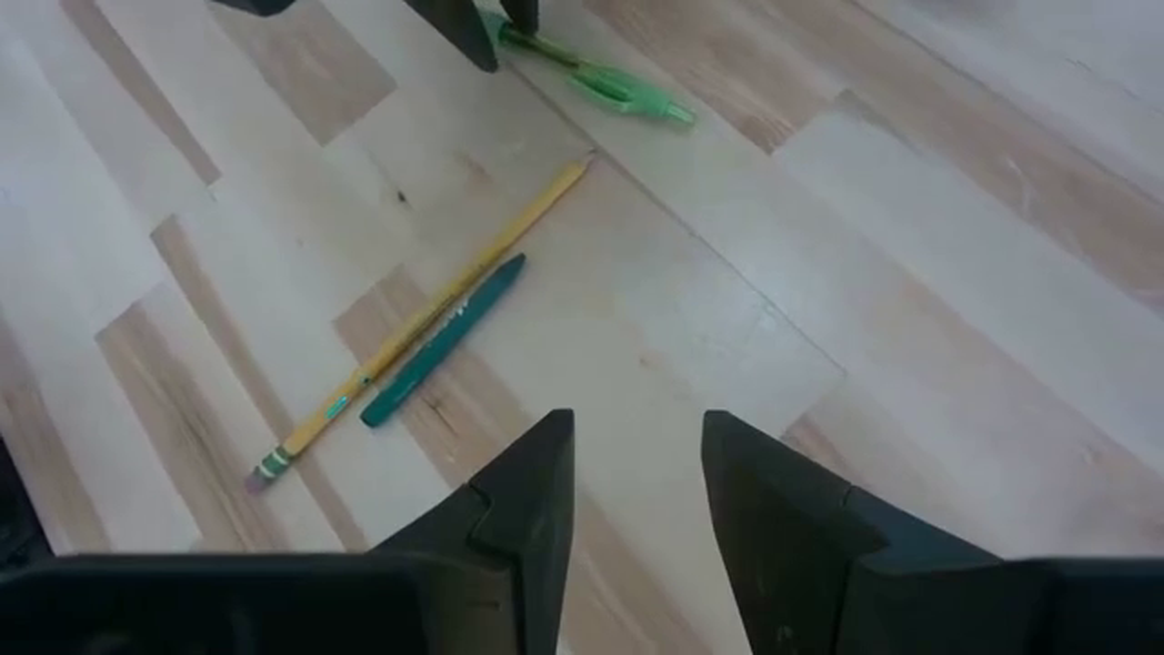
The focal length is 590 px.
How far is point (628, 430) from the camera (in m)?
0.21
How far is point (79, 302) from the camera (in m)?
0.27
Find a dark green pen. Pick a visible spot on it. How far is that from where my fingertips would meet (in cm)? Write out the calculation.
Where the fingertips would meet: pixel (641, 433), depth: about 10.9 cm
Dark green pen: pixel (470, 312), depth: about 23.4 cm
Ahead = object depth - fingertip depth = 23.4 - 10.9 = 12.5 cm
Right of the fingertips: about -5.5 cm
Down from the fingertips: about -2.6 cm
Distance = sqrt(ahead^2 + right^2 + down^2) = sqrt(12.5^2 + (-5.5)^2 + (-2.6)^2) = 13.9 cm
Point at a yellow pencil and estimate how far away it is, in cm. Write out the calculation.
Position in the image: (273, 466)
Edge pixels: (250, 488), (592, 158)
Span in the image = sqrt((592 - 250)^2 + (488 - 158)^2) = 475 px
Real span: about 19.1 cm
Depth = focal length * real span / span in the image = 590 * 19.1 / 475 = 23.7 cm
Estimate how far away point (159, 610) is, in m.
0.04
